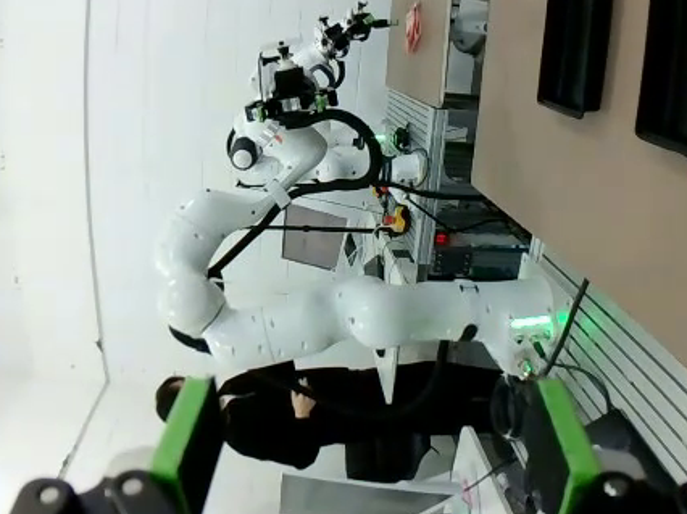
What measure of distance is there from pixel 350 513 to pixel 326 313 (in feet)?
1.990

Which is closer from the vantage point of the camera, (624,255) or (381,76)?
(624,255)

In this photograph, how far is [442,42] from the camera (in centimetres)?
187.3

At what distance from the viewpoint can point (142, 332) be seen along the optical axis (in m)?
3.436

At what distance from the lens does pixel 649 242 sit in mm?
540

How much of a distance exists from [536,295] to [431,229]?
1.113 m

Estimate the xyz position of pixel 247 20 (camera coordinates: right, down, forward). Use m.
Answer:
(-0.555, -1.337, 3.057)

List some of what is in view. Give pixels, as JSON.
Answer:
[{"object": "trays", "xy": [573, 39]}]

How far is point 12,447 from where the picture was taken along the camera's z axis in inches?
100.22

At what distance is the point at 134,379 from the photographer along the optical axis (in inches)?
138.24

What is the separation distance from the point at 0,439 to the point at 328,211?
2.139 meters

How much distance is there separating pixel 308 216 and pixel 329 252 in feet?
1.592

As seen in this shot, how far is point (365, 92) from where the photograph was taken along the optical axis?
3343 mm

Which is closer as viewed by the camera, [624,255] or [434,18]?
[624,255]

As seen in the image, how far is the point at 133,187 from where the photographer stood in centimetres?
319.8

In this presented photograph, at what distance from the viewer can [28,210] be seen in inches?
122.58

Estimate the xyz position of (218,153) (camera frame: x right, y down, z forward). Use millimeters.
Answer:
(-722, -587, 3233)
